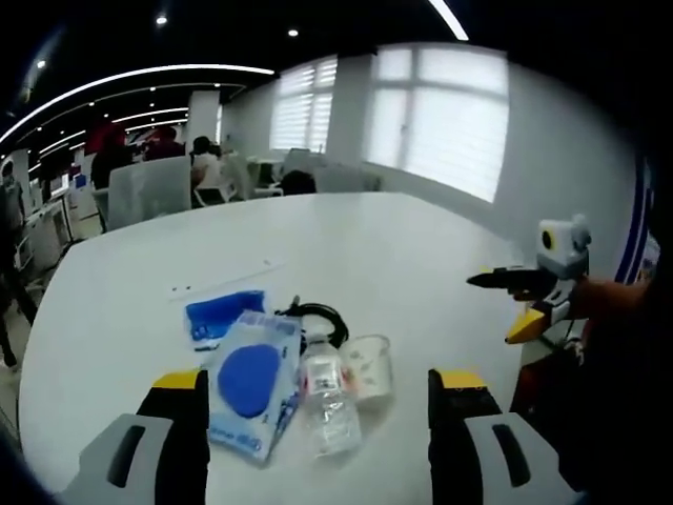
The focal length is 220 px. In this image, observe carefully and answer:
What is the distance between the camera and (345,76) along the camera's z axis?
7.893 feet

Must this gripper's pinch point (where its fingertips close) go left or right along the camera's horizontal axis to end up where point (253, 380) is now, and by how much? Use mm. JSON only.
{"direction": "left", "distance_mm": 97}

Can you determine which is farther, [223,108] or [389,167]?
[223,108]

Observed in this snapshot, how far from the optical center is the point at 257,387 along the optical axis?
244 mm

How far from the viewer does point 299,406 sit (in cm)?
23.9

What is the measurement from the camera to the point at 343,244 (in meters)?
0.63

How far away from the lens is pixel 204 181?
7.381 ft

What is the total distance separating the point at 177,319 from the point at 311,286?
0.912 ft

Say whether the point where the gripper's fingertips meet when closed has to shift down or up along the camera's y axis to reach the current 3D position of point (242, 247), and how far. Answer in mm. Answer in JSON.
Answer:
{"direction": "up", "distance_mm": 98}

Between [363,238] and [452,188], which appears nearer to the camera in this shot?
[363,238]

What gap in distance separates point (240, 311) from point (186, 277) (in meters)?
0.21

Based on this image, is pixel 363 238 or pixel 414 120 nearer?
pixel 363 238

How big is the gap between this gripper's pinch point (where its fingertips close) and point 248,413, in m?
0.18

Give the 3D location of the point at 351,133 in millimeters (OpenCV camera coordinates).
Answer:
(297, -1803, 2663)

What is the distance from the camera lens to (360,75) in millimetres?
2246

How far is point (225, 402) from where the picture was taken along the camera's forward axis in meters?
0.22

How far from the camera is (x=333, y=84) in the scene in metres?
2.60

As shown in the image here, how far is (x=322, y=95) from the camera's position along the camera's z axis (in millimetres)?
2819

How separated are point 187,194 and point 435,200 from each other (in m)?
2.17

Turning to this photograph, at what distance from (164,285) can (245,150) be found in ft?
18.00

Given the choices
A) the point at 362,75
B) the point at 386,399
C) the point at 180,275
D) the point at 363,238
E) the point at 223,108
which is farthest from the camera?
the point at 223,108

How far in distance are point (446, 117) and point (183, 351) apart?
262.4 cm

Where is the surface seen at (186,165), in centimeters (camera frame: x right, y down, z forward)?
(-69.7, -48.3, 84.4)

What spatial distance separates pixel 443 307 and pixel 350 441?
13.21 inches

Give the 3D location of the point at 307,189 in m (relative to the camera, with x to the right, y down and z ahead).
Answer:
(-0.218, -0.730, 2.079)

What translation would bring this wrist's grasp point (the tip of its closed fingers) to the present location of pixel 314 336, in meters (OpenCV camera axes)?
(-0.021, 0.060, 0.212)

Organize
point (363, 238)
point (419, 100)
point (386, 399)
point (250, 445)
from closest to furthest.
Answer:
point (250, 445) → point (386, 399) → point (363, 238) → point (419, 100)
